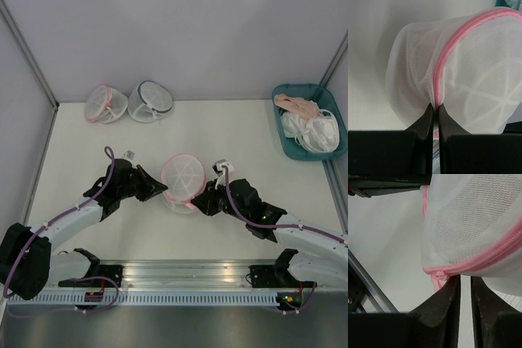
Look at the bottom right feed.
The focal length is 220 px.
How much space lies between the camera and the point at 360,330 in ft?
0.116

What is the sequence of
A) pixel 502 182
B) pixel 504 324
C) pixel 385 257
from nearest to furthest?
pixel 504 324 < pixel 502 182 < pixel 385 257

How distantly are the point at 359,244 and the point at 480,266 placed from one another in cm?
40.4

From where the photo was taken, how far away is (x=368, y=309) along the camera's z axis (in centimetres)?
41.5

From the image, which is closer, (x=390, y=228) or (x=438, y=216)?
(x=438, y=216)

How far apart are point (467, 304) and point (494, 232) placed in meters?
0.206

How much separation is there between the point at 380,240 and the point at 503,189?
0.360 meters

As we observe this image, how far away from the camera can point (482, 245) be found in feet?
0.330

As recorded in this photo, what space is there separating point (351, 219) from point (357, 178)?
340 mm

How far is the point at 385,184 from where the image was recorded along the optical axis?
0.197 m

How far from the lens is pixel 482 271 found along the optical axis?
110mm

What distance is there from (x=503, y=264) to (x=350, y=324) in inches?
3.28

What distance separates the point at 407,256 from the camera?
0.375 meters

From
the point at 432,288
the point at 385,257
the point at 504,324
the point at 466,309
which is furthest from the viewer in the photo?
the point at 385,257

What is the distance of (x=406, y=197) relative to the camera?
40.1 cm

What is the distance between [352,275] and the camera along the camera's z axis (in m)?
0.444

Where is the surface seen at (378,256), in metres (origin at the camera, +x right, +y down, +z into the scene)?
(-0.103, -0.010, 0.424)

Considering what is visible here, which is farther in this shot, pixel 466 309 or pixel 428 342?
pixel 466 309

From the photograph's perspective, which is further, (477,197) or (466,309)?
(466,309)

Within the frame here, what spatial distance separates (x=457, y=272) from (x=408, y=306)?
0.257 m

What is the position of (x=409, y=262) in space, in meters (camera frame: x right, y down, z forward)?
(-0.041, 0.002, 0.371)

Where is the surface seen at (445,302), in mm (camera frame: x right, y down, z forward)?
(4, 17, 93)

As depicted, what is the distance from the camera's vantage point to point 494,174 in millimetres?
93
